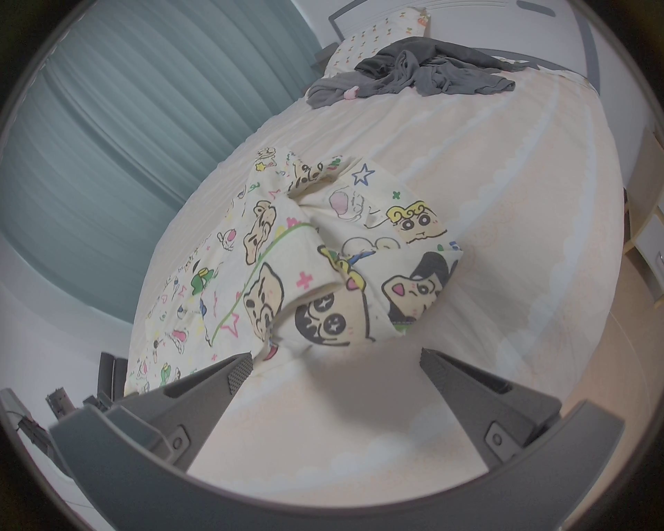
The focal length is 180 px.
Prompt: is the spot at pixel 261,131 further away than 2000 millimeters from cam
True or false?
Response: False

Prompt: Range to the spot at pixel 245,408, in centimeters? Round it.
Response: 11 centimeters

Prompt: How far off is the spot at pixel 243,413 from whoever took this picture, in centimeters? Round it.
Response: 11 centimeters

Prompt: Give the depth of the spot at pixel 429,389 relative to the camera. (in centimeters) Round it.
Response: 8 centimeters

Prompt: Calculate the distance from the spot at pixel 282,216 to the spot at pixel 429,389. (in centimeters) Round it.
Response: 13 centimeters

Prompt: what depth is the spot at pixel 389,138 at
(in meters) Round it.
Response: 0.20 meters

